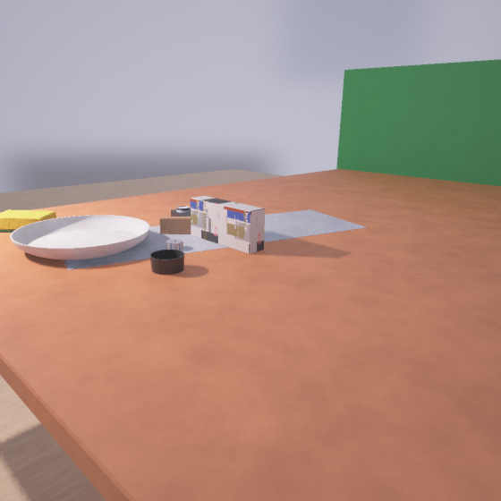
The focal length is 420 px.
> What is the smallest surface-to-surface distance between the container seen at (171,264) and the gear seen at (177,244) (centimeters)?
7
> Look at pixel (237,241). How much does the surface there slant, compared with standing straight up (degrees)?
0
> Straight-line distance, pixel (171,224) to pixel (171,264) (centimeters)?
23
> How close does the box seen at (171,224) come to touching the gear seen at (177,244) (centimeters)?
8
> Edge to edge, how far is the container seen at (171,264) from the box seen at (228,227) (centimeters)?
12
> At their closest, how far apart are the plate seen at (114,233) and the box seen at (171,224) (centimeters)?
3
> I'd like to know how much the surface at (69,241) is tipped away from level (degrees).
0
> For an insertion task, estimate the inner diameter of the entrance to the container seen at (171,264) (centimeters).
5
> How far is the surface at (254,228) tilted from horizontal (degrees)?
90
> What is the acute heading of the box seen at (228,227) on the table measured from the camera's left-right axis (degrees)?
44
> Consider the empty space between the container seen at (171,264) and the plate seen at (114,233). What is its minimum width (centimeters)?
7
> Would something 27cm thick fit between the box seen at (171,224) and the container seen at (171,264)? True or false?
False.
